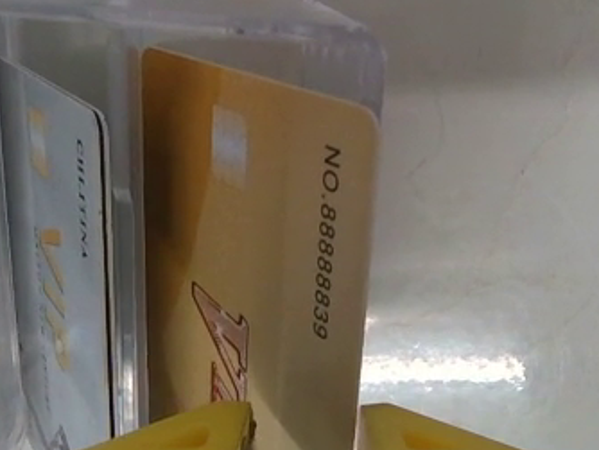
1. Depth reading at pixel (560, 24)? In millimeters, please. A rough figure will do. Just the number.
129
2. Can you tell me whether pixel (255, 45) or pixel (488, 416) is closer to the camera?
pixel (255, 45)
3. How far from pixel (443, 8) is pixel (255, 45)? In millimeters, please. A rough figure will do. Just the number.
37
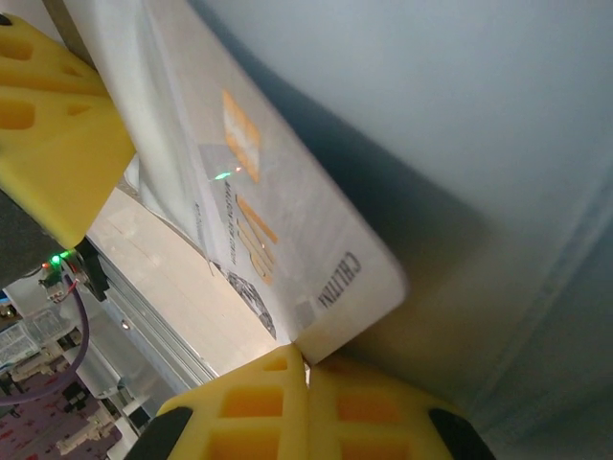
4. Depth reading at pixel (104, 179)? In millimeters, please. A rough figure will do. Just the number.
102
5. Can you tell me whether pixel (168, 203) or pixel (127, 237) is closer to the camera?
pixel (168, 203)
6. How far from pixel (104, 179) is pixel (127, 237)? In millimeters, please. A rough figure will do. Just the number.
89
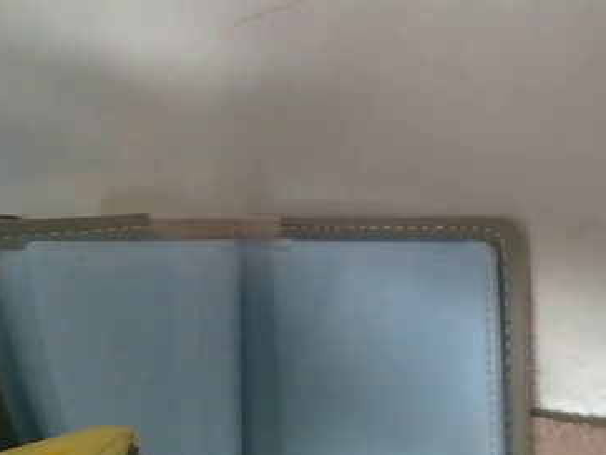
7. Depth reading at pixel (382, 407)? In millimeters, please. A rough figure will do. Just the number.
142
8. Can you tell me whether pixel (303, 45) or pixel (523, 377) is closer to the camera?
pixel (523, 377)
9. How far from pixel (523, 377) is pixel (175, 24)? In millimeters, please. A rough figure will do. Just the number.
122
